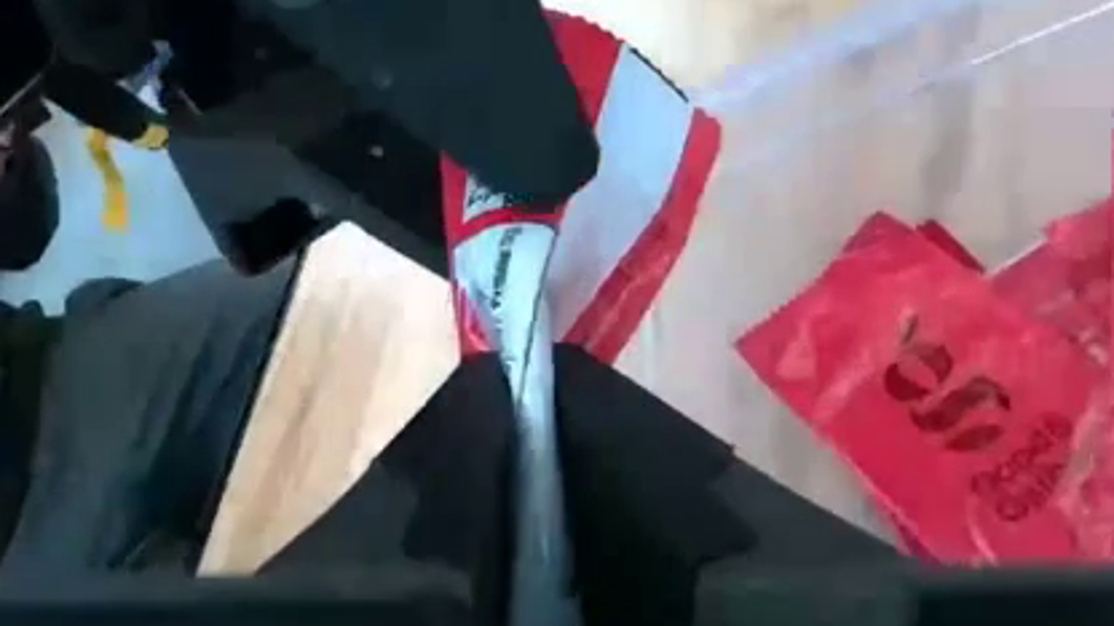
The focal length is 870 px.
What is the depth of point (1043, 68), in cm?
20.5
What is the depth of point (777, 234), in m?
0.24
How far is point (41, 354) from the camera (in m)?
0.81
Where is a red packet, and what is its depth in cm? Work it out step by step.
Location: (933, 381)
Edges: (831, 267), (1064, 517)
Size in the image = sqrt((1064 - 831)^2 + (517 - 267)^2) = 342 px
Actual size: about 6.7 cm
Distance from the camera = focal length * actual size / size in the image = 870 * 6.7 / 342 = 17.0 cm
